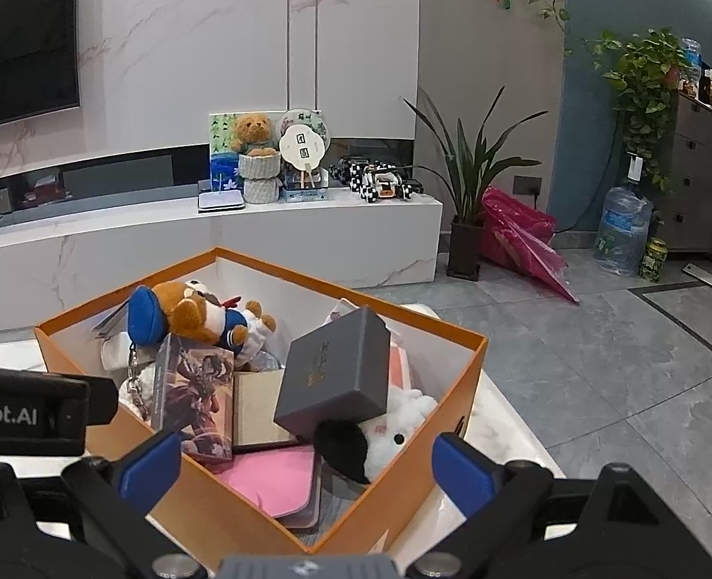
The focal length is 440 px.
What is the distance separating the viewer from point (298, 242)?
1422mm

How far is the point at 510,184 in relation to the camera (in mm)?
1926

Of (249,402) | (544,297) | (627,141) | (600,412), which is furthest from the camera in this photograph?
(627,141)

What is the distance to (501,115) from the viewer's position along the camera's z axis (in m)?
1.75

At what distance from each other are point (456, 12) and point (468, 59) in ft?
0.67

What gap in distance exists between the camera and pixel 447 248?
6.260ft

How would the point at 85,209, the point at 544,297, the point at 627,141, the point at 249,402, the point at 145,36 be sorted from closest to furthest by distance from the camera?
the point at 249,402, the point at 145,36, the point at 85,209, the point at 544,297, the point at 627,141

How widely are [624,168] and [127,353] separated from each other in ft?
7.89

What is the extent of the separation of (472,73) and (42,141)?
1637mm

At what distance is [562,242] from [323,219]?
1372 millimetres

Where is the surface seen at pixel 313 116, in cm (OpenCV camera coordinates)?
(-13.8, -60.7, 148.0)

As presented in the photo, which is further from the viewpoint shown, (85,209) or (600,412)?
(85,209)

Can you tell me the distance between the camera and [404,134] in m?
1.65

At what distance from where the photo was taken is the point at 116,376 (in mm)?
345

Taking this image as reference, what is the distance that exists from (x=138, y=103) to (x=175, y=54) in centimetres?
20.8

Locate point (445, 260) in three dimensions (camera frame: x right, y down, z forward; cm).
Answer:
(37.5, -12.5, 185.3)

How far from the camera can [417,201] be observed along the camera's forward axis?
151.3 centimetres

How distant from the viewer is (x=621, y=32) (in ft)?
5.66

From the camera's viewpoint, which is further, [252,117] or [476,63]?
[476,63]

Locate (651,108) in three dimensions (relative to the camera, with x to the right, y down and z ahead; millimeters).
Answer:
(1421, -887, 1654)

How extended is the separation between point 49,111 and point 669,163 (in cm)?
259.3

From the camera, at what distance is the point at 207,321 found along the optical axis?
1.080ft

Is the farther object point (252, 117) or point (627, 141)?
point (627, 141)
